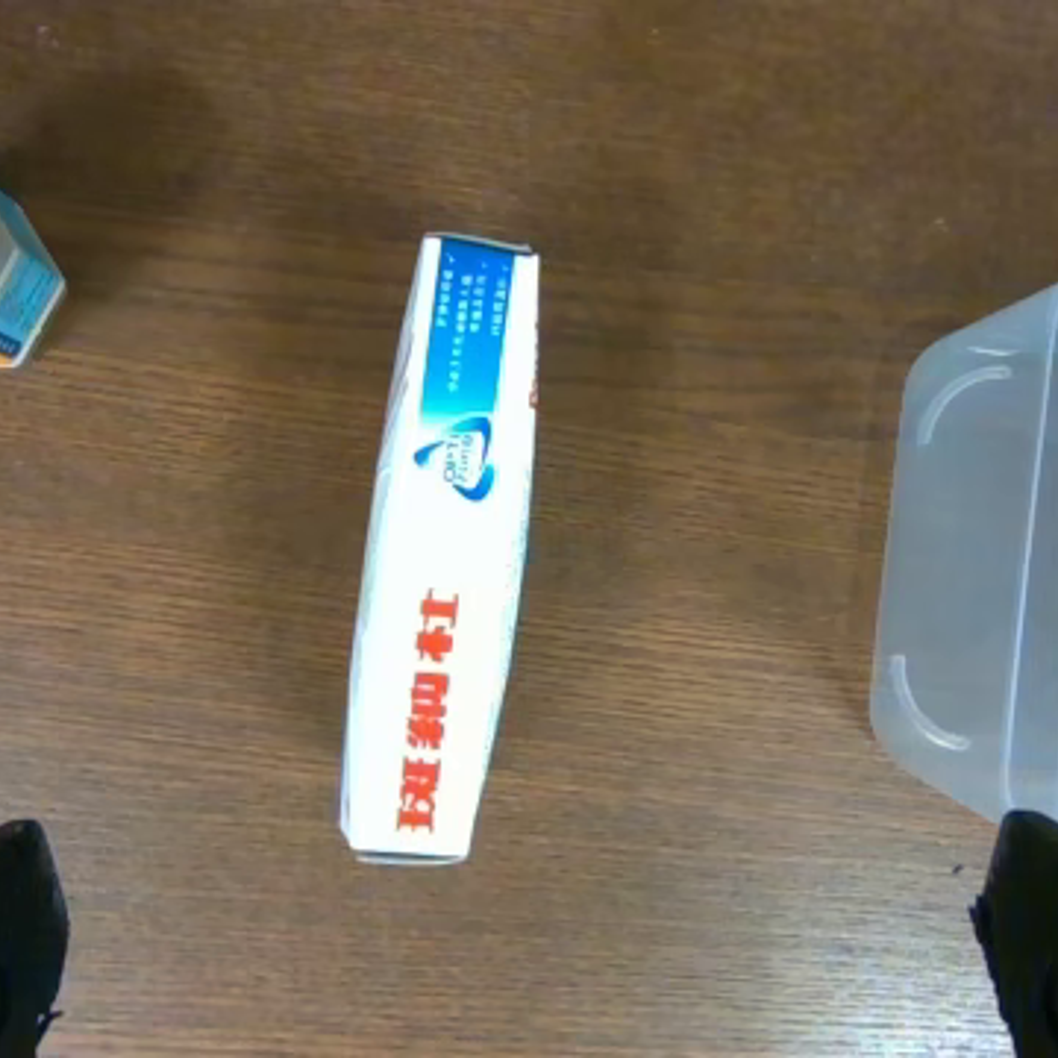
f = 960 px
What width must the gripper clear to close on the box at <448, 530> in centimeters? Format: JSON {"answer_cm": 3.0}
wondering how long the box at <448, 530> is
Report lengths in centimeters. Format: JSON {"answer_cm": 12.2}
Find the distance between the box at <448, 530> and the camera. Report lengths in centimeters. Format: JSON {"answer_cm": 18.7}
